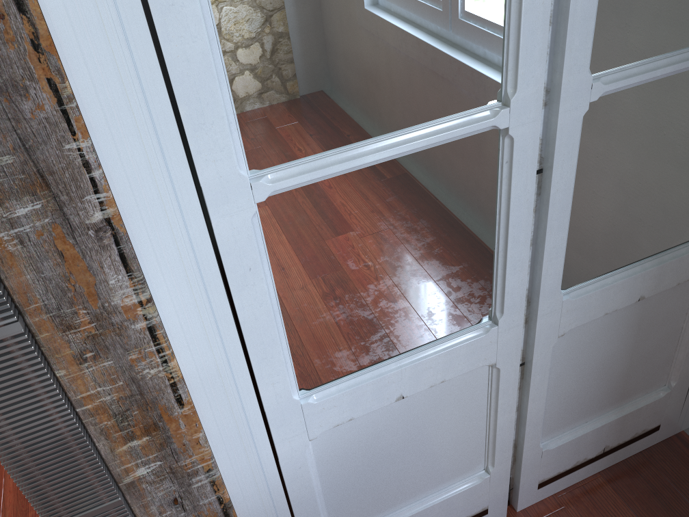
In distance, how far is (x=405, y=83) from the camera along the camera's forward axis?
0.81 meters

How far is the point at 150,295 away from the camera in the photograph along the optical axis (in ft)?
2.70

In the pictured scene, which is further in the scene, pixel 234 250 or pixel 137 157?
pixel 234 250

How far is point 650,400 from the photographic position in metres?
1.59

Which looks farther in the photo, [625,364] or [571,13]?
[625,364]

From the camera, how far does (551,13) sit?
2.79 ft

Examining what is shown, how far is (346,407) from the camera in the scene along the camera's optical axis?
1.12m

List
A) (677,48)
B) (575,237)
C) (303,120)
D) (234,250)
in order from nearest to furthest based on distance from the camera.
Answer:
(303,120) < (234,250) < (677,48) < (575,237)

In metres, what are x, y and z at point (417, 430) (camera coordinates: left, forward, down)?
(-0.15, 1.28, 0.36)

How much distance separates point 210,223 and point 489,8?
18.6 inches

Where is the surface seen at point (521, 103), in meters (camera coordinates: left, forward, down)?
(-0.26, 0.89, -0.23)

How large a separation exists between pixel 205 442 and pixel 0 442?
0.30 metres

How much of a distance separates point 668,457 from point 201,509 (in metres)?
1.30

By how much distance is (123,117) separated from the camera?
0.68m

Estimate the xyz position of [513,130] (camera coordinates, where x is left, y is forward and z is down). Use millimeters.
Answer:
(-257, 911, -195)

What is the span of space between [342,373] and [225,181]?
18.1 inches

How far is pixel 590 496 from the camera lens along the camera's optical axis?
1.65 metres

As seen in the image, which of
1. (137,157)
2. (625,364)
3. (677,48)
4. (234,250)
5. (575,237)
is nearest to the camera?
(137,157)

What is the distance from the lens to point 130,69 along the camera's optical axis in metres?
0.66

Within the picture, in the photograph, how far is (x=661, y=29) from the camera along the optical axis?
0.93m

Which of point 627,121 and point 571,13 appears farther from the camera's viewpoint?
point 627,121

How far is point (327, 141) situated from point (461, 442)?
844 millimetres

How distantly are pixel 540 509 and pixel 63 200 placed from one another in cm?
145
